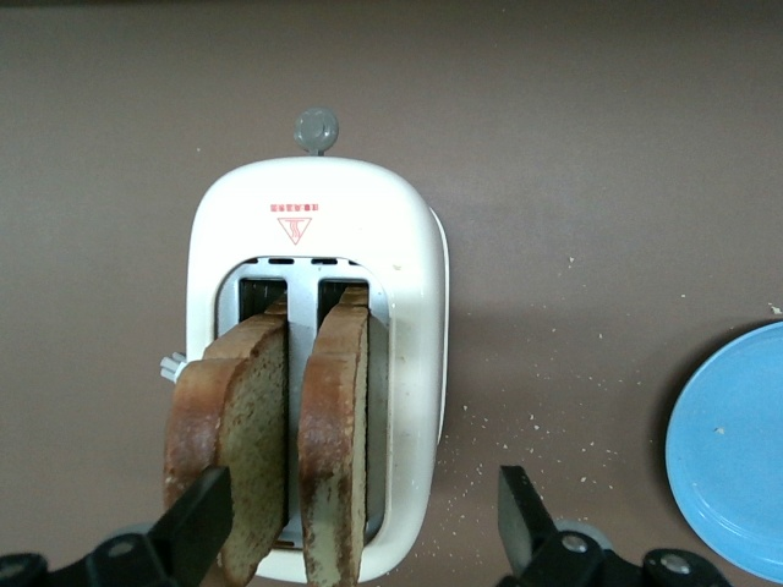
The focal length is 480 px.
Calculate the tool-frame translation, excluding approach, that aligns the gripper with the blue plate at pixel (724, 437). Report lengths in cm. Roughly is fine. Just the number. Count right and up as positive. (26, -6)
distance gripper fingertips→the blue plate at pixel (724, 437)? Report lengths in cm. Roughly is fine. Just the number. 33
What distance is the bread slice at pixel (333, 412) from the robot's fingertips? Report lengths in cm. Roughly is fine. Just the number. 3
